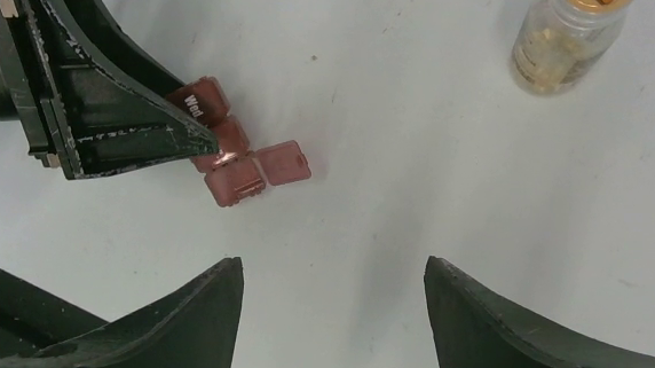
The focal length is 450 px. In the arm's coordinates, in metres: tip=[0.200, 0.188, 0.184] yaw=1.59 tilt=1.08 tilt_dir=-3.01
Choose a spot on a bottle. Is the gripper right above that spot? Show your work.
Bottle: pixel (576, 17)
Going straight down, the gripper lands at: (387, 283)
Offset right in the picture ≈ 0.108 m
Offset up in the picture ≈ 0.129 m
Picture right, in the arm's axes = (cos(yaw), sin(yaw)) = (cos(1.59), sin(1.59)) = (-0.019, 1.000)
Picture up, in the arm's axes = (-sin(yaw), cos(yaw)) = (-1.000, -0.019)
Move = offset right × picture right + offset up × picture up = 0.108 × (-0.019, 1.000) + 0.129 × (-1.000, -0.019) = (-0.131, 0.106) m
New position = tip + move = (0.200, 0.188) + (-0.131, 0.106) = (0.069, 0.294) m
Distance to move = √((-0.131)² + 0.106²) = 0.169 m
Lined up (within 0.02 m)? 0.169 ≥ 0.02, so no
